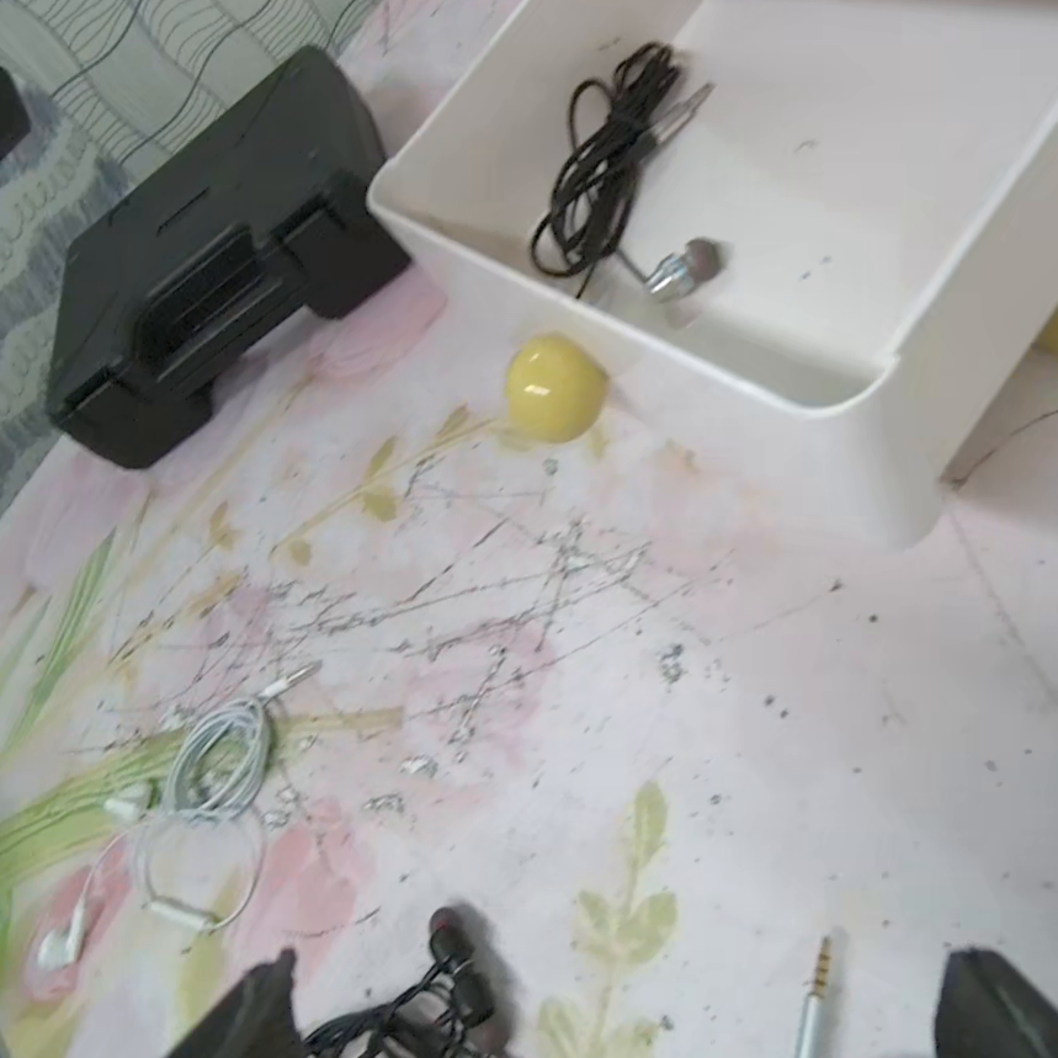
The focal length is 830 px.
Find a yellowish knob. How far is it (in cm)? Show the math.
Position in the image: (556, 383)
Endpoints: (509, 368), (598, 413)
Apparent span = √((598 − 509)² + (413 − 368)²) = 100 px
Actual span ≈ 2.7 cm
Depth = focal length × actual span / apparent span = 830 × 2.7 / 100 = 22.4 cm
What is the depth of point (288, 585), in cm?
41.1
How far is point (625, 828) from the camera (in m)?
0.277
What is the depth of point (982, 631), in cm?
25.4
